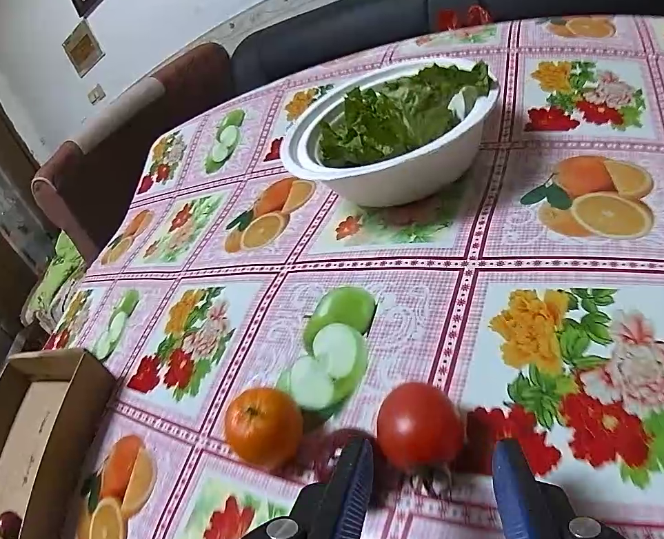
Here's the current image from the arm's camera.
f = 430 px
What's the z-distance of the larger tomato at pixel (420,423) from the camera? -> Around 13.2 centimeters
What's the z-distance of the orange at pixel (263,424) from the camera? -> Around 16.5 centimeters
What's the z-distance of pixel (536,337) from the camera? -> Around 16.3 centimeters
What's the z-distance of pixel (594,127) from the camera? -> Around 24.9 centimeters
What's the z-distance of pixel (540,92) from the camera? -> Around 28.7 centimeters
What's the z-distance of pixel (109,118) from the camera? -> Around 128.4 centimeters
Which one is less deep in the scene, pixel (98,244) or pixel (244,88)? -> Pixel (98,244)
